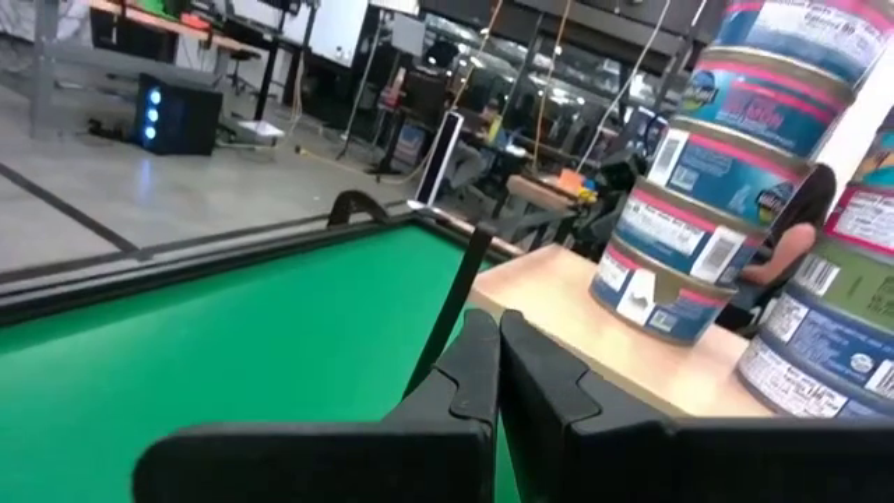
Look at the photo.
Of the blue-and-pink labelled can seen at (x=734, y=173) and the dark strip seen at (x=7, y=172), which lies nearer to the camera? blue-and-pink labelled can
how wide would u say the blue-and-pink labelled can seen at (x=734, y=173) is
Give it in inches. Leave out the unit. 1.6
Could you tell me the width of the tin can seen at (x=756, y=92)? Give it in inches. Leave out the unit. 1.7
